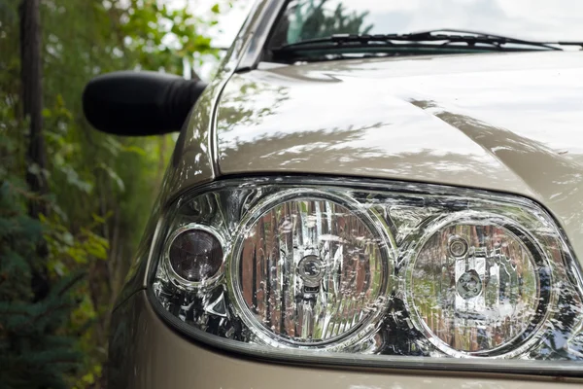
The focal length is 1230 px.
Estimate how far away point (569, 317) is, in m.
1.302
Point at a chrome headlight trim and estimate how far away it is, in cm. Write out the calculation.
Location: (236, 266)
Edges: (236, 235), (384, 303)
Size in pixels = √((384 - 236)² + (303 - 235)²) = 163 px
Actual size ≈ 18.0 cm
Distance = focal length × actual size / size in pixels = 1230 × 18.0 / 163 = 135.8 cm
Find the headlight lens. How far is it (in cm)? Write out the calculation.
Location: (310, 269)
Edges: (242, 300), (382, 238)
Size in pixels = √((382 - 242)² + (300 - 238)²) = 153 px
Actual size ≈ 16.8 cm
Distance = focal length × actual size / size in pixels = 1230 × 16.8 / 153 = 135.1 cm
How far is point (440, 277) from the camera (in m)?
1.332
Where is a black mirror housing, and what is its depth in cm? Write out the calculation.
Location: (139, 102)
Edges: (83, 105), (199, 96)
Size in pixels = √((199 - 83)² + (105 - 96)²) = 116 px
Actual size ≈ 19.5 cm
Distance = focal length × actual size / size in pixels = 1230 × 19.5 / 116 = 206.8 cm
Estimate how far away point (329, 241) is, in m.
1.349
